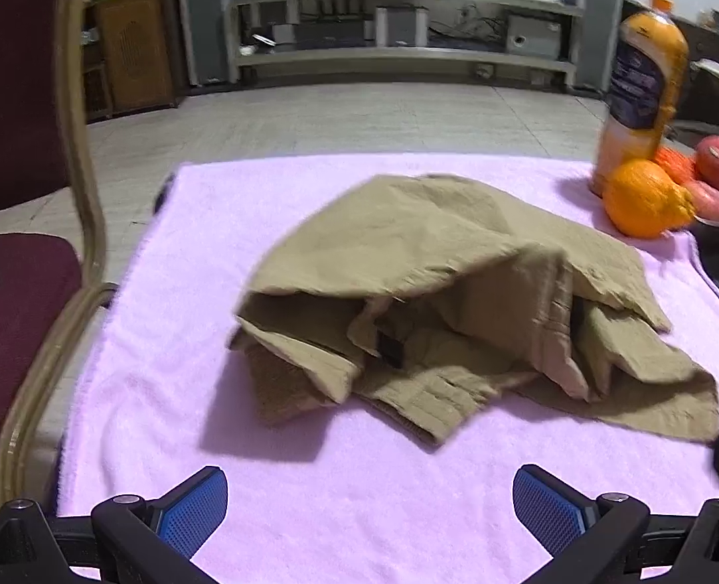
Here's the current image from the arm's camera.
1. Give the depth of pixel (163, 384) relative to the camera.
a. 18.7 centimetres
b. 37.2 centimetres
b.
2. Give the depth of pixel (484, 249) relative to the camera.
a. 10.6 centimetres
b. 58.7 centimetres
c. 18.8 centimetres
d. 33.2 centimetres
d.
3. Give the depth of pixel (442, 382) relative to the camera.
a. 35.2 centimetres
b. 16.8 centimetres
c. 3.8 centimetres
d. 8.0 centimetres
a.
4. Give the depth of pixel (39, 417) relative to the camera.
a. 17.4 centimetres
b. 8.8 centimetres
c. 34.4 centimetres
c.
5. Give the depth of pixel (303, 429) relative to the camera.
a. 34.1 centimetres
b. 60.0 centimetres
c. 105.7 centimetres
a.
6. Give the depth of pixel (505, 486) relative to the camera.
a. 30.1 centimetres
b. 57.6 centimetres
a.
